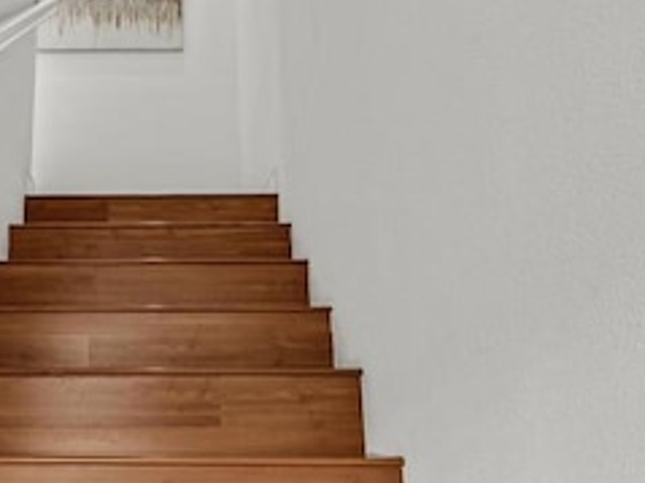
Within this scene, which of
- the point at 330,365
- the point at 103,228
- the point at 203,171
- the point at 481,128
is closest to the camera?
the point at 481,128

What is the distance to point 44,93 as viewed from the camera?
4.54m

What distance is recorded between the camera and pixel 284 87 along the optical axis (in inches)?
122

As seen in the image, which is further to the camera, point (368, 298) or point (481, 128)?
point (368, 298)

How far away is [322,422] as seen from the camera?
1920 millimetres

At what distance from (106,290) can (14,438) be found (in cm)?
72

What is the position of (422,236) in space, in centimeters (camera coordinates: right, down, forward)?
(17, -1, 158)

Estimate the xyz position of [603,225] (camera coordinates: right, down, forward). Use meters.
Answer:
(0.28, -0.02, 0.97)

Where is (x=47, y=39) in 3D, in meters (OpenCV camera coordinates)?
(-1.56, -1.16, 4.57)

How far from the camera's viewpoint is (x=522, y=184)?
3.82 feet

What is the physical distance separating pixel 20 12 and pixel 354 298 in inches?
53.1

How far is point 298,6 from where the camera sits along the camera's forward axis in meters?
2.76

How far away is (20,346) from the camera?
210cm

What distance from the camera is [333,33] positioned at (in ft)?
7.44

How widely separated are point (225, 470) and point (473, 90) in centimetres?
83

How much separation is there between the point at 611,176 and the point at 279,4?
2.38 meters

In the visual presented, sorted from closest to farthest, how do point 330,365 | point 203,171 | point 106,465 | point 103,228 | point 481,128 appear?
1. point 481,128
2. point 106,465
3. point 330,365
4. point 103,228
5. point 203,171

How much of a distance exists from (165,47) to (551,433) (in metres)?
4.02

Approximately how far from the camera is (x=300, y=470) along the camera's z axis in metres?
1.63

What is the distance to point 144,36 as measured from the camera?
4681 mm

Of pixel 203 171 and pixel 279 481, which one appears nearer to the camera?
pixel 279 481

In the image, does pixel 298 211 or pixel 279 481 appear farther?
pixel 298 211

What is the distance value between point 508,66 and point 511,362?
397mm
